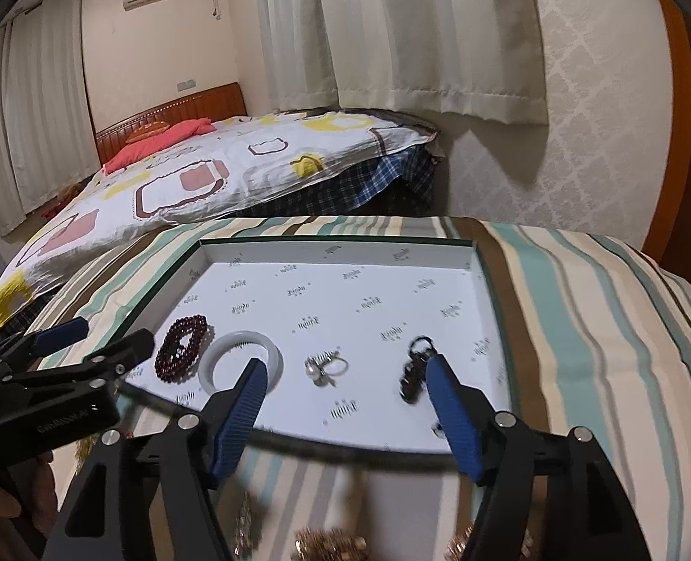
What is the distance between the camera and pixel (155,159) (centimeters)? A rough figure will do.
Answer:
The depth is 113cm.
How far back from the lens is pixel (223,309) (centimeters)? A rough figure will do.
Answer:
Pixel (223,309) sits about 28cm away.
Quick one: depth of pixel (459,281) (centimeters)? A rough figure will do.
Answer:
Depth: 28cm.
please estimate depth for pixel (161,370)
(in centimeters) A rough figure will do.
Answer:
Roughly 21cm.
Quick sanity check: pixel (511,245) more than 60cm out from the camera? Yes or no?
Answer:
No
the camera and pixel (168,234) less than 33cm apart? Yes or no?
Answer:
No
